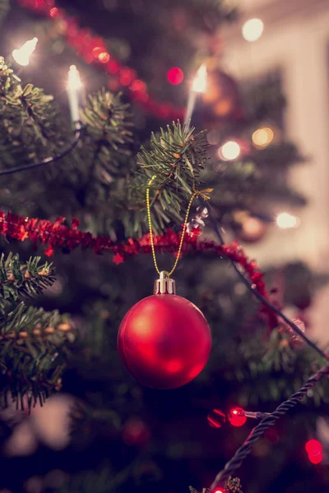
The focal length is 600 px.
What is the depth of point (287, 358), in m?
0.48
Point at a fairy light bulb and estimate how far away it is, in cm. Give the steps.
Pixel: (74, 92)
Edges: (73, 65), (75, 121)
Span in pixels = √((75 − 73)² + (121 − 65)²) = 56 px
Physical span ≈ 4.0 cm
Depth = focal length × physical span ÷ span in pixels = 600 × 4.0 ÷ 56 = 42.9 cm
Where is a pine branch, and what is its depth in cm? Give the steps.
Pixel: (169, 175)
Edges: (139, 232), (188, 129)
Span in pixels = √((188 − 139)² + (232 − 129)²) = 114 px
Physical span ≈ 7.0 cm
Depth = focal length × physical span ÷ span in pixels = 600 × 7.0 ÷ 114 = 36.8 cm
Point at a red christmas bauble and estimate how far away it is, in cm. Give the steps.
Pixel: (164, 341)
Edges: (156, 294), (172, 388)
Span in pixels = √((172 − 156)² + (388 − 294)²) = 95 px
Physical span ≈ 5.6 cm
Depth = focal length × physical span ÷ span in pixels = 600 × 5.6 ÷ 95 = 35.4 cm
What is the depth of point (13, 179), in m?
0.47
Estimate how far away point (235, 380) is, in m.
0.51
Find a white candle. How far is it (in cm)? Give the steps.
Pixel: (195, 90)
Edges: (184, 124), (204, 64)
Span in pixels = √((204 − 184)² + (124 − 64)²) = 63 px
Physical span ≈ 4.7 cm
Depth = focal length × physical span ÷ span in pixels = 600 × 4.7 ÷ 63 = 44.8 cm
